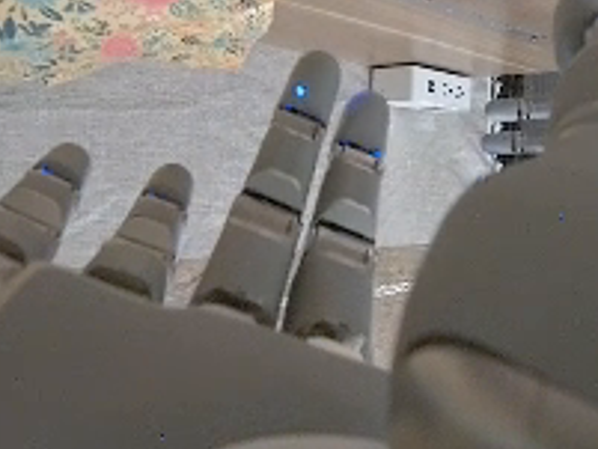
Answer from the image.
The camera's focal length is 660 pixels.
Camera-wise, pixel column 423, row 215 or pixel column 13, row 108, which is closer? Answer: pixel column 13, row 108
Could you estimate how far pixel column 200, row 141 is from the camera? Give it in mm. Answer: 715
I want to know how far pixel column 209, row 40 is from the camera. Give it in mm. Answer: 402
